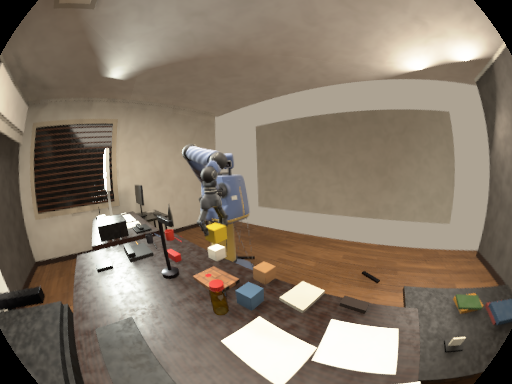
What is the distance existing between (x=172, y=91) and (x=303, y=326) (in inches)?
148.78

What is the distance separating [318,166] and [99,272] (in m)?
5.268

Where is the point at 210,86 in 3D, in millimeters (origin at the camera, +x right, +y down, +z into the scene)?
(-856, -1985, 2803)

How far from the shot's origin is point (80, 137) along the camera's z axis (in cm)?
187.8

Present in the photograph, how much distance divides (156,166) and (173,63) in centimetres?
217.2

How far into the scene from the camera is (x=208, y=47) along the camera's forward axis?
1646 millimetres

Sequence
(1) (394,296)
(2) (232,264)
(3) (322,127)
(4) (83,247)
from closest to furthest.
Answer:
(2) (232,264), (1) (394,296), (4) (83,247), (3) (322,127)

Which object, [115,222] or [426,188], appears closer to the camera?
[115,222]

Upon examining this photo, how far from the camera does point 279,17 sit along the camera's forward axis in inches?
45.83

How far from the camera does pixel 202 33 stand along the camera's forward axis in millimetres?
1352

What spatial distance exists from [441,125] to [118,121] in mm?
7544

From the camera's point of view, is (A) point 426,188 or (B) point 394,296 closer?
(B) point 394,296

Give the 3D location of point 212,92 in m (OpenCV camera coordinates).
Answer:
(-0.882, -2.018, 3.079)

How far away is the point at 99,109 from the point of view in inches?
83.53

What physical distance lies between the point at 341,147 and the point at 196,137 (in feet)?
12.862

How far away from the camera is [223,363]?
365 mm

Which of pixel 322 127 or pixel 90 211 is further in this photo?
pixel 322 127

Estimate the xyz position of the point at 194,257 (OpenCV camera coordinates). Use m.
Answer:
(-0.443, 0.472, 1.147)

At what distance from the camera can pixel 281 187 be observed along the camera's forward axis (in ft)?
19.132

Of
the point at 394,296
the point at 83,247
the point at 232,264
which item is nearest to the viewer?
the point at 232,264

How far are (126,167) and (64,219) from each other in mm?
1669

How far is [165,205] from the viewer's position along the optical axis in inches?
138.74

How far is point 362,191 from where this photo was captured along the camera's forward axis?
4.203 meters
